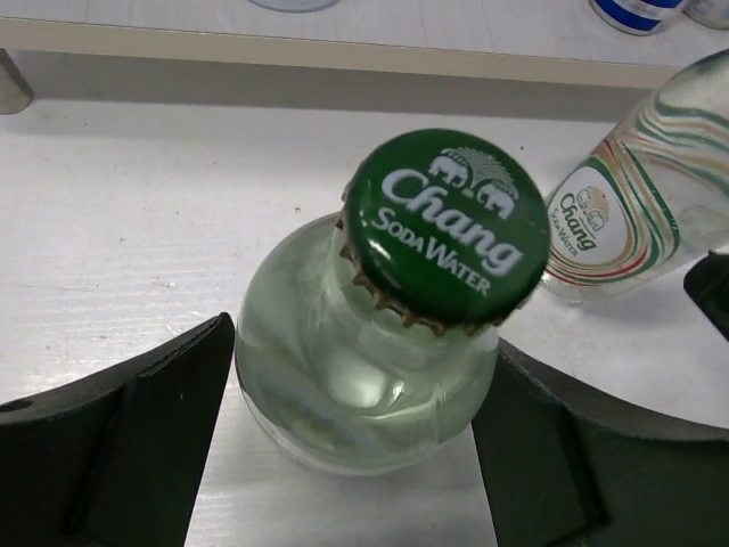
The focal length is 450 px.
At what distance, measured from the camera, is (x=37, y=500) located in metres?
0.06

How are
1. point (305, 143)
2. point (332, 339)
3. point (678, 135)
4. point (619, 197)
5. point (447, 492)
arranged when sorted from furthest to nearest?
point (305, 143), point (447, 492), point (619, 197), point (678, 135), point (332, 339)

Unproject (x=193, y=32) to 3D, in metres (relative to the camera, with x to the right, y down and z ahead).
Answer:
(-0.074, -0.106, 0.191)

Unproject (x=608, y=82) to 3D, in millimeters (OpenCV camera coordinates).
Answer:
(136, -107, 243)

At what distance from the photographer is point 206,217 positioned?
0.23 meters

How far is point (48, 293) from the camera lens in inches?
7.95

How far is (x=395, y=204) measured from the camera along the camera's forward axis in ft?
0.23

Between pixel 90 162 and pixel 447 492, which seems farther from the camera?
pixel 90 162

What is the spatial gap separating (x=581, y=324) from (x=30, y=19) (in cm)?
29.4

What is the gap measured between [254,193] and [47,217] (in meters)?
0.10

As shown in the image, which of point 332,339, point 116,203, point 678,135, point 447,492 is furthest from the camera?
point 116,203

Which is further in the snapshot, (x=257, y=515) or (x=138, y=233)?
(x=138, y=233)

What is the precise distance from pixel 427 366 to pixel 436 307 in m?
0.03

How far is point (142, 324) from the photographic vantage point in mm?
204

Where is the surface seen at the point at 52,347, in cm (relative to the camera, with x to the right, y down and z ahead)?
(-13.6, 3.1, 19.4)

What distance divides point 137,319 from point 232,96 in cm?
14.0

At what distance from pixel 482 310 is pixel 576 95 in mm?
309

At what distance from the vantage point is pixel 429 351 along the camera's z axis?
0.08m

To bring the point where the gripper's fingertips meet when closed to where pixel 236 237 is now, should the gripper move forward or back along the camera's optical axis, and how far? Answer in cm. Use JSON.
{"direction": "forward", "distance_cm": 7.9}

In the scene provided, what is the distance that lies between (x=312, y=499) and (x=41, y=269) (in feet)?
0.53

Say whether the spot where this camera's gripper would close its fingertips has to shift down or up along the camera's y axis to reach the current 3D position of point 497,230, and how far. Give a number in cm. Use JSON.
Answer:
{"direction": "up", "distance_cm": 2.5}

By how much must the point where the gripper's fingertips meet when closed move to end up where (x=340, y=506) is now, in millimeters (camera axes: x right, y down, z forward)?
(-4, 81, 41)

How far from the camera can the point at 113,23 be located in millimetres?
185

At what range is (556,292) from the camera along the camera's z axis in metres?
0.24

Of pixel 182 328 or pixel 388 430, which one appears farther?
pixel 182 328

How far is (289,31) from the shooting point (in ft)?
0.66

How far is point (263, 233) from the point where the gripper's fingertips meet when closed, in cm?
10.2
